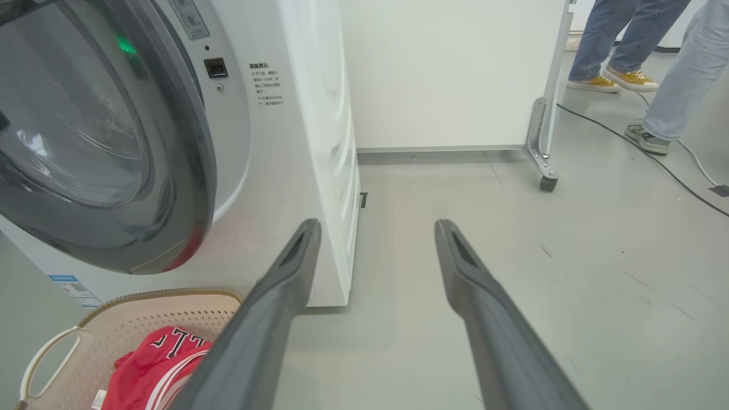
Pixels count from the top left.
Input: Give a pixel on the washing machine, and its distance along the optical axis in inches.
Output: (283, 136), 14.2 inches
Input: please estimate depth for the white wheeled partition at (455, 64)
Output: Depth: 32.8 inches.
